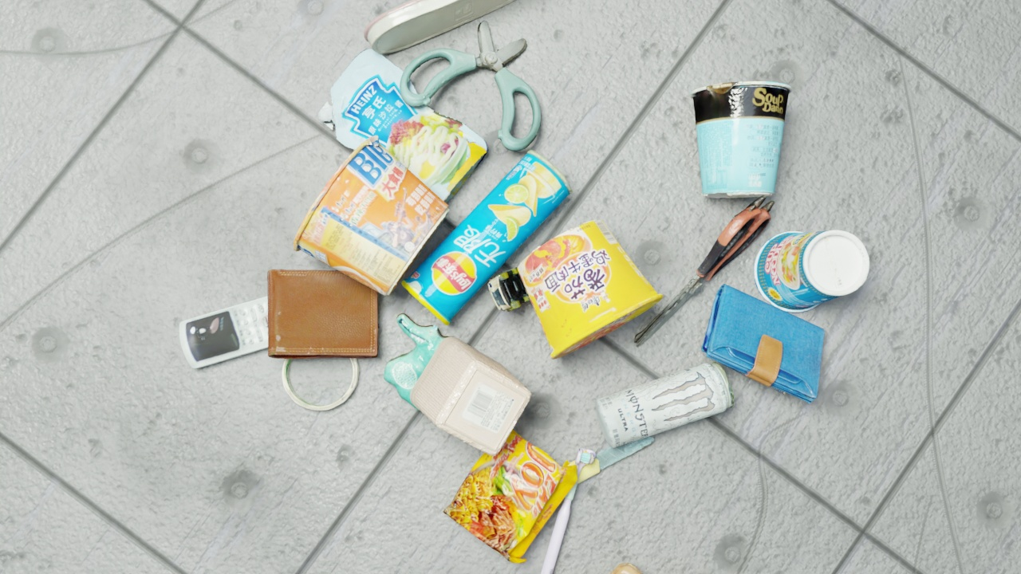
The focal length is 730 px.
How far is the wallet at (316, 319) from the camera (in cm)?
82.2
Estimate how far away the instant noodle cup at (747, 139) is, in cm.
83.0
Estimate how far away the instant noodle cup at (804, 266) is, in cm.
81.6
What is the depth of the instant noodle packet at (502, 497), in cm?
81.2
